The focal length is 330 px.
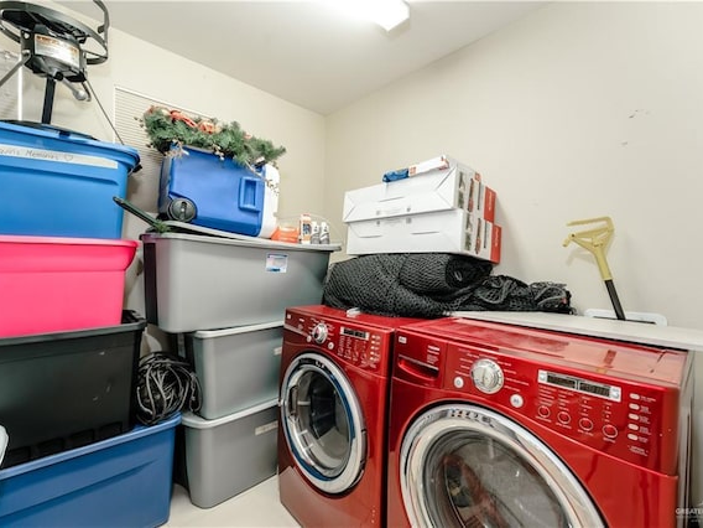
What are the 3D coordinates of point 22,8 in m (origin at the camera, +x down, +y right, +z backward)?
(-0.94, -1.21, -1.19)

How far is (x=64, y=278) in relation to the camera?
1141 mm

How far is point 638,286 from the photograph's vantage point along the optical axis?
129 centimetres

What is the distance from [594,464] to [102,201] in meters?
1.73

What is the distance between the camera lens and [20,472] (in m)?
1.04

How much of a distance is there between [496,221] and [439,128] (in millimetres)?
671

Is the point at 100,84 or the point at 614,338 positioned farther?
the point at 100,84

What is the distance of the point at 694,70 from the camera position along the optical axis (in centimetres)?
119

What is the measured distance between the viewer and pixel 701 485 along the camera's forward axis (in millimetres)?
1147

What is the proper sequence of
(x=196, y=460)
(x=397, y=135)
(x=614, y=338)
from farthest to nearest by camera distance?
(x=397, y=135) > (x=196, y=460) > (x=614, y=338)

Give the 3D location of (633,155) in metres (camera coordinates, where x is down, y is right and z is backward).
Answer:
(-0.43, 1.13, -1.31)

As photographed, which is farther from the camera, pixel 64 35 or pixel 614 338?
pixel 64 35

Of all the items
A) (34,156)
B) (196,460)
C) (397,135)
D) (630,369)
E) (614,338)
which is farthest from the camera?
(397,135)

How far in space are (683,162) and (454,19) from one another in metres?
1.19

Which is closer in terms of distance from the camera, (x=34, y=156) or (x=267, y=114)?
(x=34, y=156)

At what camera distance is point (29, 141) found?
3.73ft

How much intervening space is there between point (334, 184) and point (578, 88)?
5.36 feet

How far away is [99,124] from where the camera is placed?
1687 mm

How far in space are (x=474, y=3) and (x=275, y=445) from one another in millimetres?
2388

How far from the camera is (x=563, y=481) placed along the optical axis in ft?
2.21

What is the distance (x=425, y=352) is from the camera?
0.94m

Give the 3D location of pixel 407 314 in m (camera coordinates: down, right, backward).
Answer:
(0.21, 0.24, -1.37)

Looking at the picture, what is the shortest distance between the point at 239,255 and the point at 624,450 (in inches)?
57.1
